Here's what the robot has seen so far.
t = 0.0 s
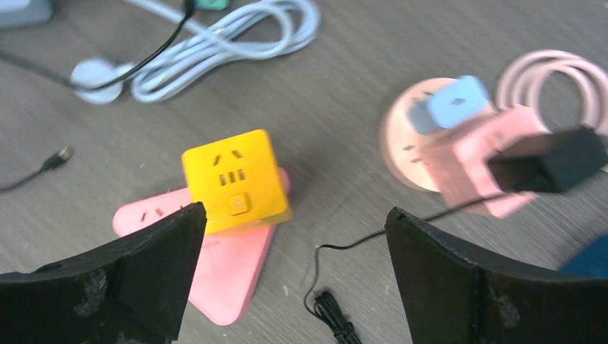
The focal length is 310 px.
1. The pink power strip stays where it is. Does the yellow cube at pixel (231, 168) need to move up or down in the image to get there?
down
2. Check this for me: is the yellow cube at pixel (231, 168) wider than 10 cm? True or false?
false
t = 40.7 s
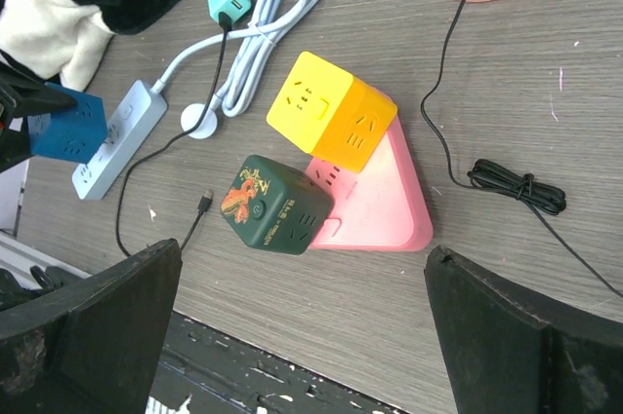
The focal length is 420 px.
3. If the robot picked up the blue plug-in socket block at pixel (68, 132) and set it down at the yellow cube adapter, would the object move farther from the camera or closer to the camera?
closer
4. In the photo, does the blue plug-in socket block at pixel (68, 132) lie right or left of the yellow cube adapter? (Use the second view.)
left
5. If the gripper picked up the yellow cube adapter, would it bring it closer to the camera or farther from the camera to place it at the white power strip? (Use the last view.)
farther
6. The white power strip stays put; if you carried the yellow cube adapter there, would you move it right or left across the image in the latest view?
left
